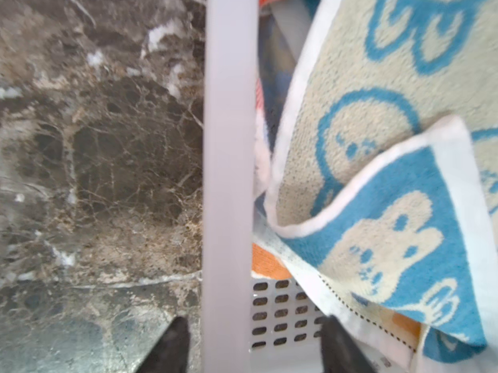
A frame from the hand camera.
Measured at the fingertips, my distance to the blue rabbit towel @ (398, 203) is 8.3 cm.
